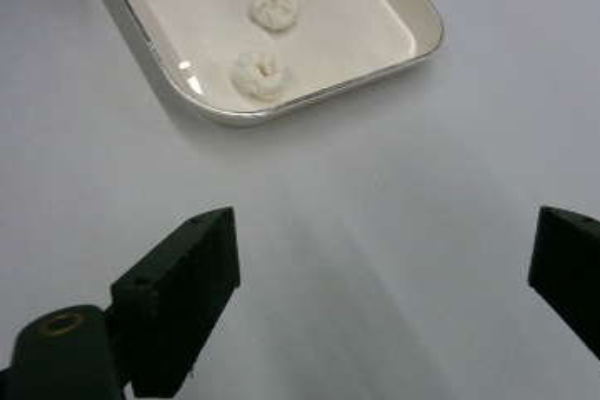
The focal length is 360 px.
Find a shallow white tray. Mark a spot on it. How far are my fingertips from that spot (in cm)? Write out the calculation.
Where the fingertips would meet: at (379, 220), depth ≈ 11.2 cm
Shallow white tray: at (355, 40), depth ≈ 20.1 cm
Ahead = object depth - fingertip depth = 20.1 - 11.2 = 8.9 cm
Right of the fingertips ≈ -0.6 cm
Down from the fingertips ≈ -9.5 cm
Total distance = sqrt(ahead^2 + right^2 + down^2) = sqrt(8.9^2 + (-0.6)^2 + (-9.5)^2) = 13.0 cm
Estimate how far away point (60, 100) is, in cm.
14.4
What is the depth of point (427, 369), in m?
0.144
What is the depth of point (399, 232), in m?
0.165
